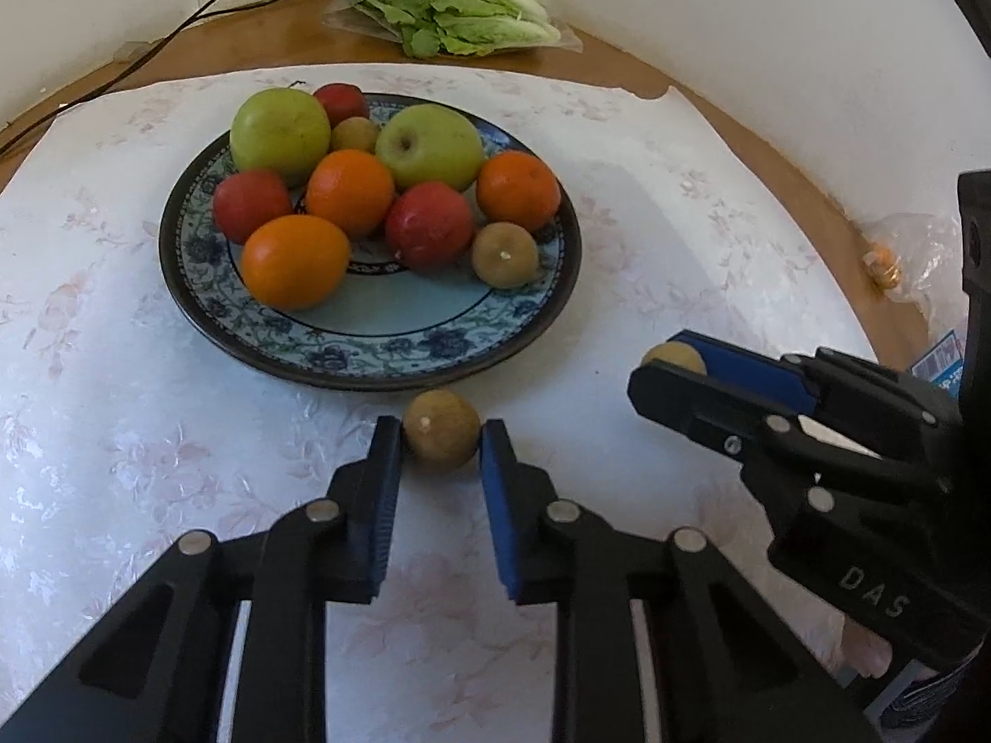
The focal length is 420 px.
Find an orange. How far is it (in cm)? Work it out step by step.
Pixel: (295, 260)
Endpoints: (281, 309), (306, 215)
Size in pixels = √((306 − 281)² + (309 − 215)²) = 97 px
Physical size ≈ 3.1 cm
Distance = focal length × physical size / size in pixels = 420 × 3.1 / 97 = 13.4 cm
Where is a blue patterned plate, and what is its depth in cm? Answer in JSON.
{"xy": [394, 328], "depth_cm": 14.6}
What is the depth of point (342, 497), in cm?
8.6
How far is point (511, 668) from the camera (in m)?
0.092
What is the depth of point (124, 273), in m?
0.144
